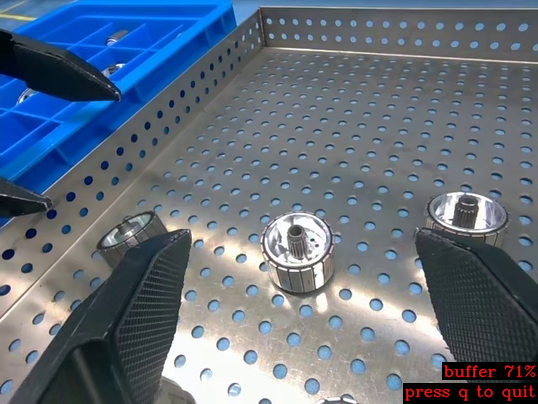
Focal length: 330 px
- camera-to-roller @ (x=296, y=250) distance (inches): 6.9
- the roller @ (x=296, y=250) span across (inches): 1.4
